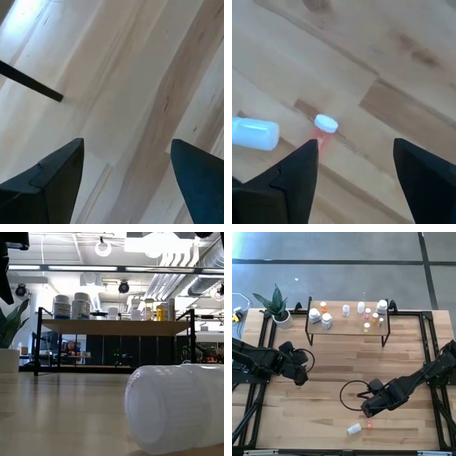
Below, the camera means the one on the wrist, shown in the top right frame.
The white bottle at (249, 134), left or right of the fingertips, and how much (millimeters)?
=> Left 112 mm.
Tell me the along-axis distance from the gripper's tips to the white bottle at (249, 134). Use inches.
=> 4.2 in.
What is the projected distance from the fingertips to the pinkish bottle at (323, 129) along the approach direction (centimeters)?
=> 11.1 cm.
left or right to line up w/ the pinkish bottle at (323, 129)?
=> Left.
